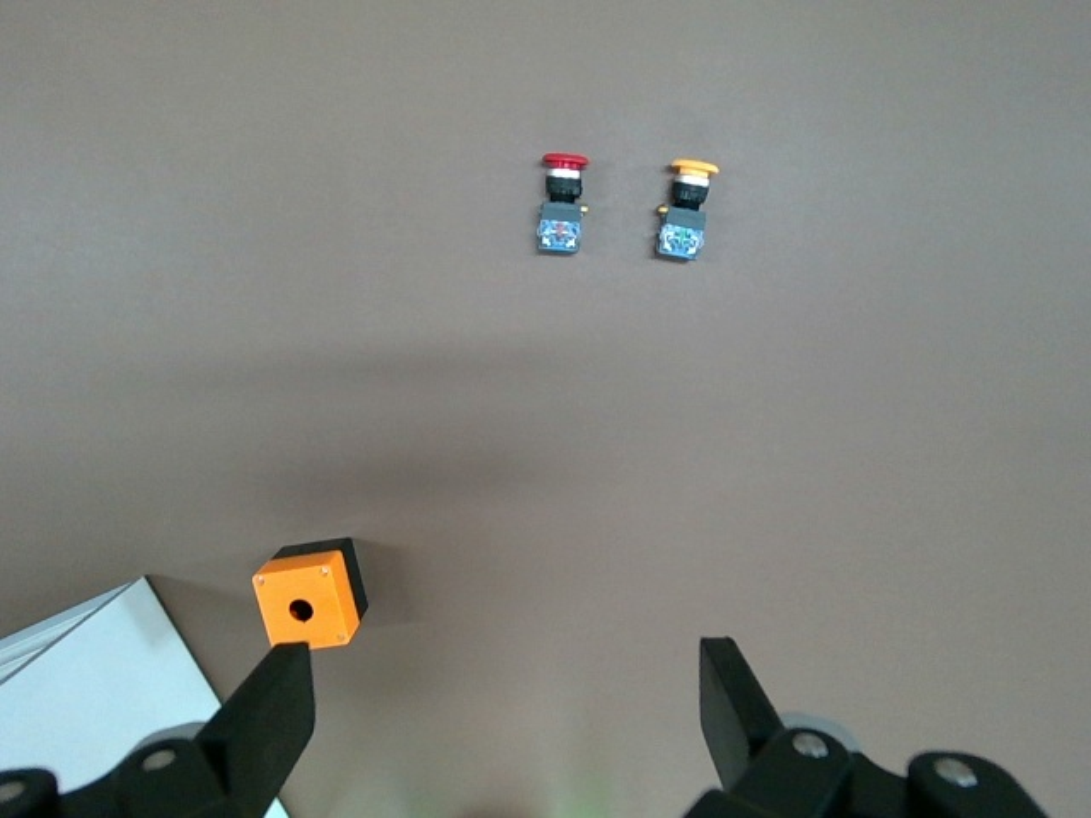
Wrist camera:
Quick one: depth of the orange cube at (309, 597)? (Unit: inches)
Close to 22.6 inches.
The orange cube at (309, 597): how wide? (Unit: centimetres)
That'd be about 9.2 centimetres.
